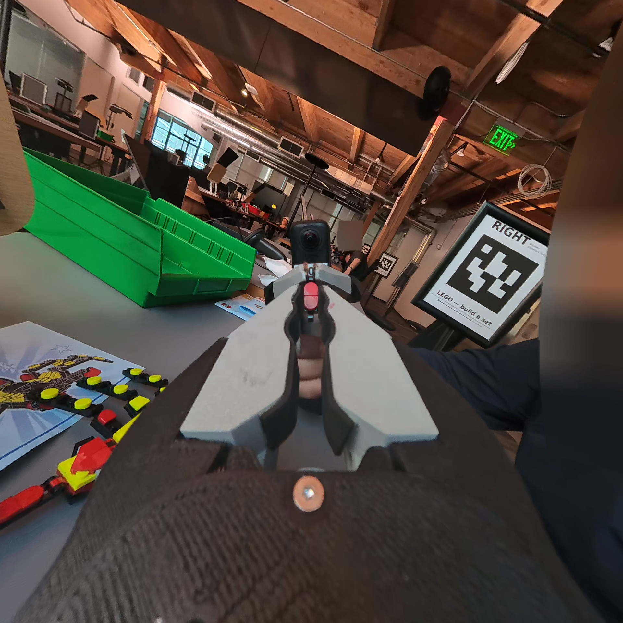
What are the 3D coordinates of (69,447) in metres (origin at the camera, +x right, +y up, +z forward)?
(-0.140, -0.078, 0.151)

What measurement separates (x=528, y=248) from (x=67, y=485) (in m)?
0.87

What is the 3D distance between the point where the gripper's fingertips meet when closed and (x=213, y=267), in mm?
402

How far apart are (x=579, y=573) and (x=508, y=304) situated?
58.5cm

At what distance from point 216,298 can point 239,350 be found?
15.22 inches

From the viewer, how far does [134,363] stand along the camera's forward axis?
0.23 metres

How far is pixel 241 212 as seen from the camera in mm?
4270

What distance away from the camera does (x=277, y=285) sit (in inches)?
7.48

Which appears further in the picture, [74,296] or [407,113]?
[407,113]

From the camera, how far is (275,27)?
3363 millimetres

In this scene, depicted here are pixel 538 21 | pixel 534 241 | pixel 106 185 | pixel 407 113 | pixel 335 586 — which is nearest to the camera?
pixel 335 586

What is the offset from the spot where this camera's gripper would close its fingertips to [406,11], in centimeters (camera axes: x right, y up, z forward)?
(102.9, 324.5, 269.1)

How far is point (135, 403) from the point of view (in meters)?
0.18

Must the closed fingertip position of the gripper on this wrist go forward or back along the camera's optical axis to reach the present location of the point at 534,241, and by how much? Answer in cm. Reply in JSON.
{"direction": "forward", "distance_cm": 49.2}

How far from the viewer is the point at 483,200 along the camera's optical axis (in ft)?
16.39

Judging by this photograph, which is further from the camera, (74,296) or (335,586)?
(74,296)

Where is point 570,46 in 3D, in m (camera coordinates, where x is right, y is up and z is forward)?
(2.402, 2.456, 2.426)

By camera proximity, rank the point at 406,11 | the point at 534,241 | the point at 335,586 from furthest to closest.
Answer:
the point at 406,11, the point at 534,241, the point at 335,586

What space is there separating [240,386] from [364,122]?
4.54 m

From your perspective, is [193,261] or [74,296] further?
[193,261]

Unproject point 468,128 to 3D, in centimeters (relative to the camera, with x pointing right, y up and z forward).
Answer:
(201.4, 234.3, 335.5)

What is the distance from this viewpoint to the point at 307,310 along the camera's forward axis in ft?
0.47

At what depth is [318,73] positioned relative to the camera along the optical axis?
3.51 metres

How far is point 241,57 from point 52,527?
198.05 inches

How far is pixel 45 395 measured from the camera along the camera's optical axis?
162 millimetres

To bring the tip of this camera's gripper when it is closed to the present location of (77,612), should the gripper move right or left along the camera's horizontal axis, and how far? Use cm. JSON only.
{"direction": "left", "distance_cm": 3.3}

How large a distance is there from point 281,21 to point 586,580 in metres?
4.83
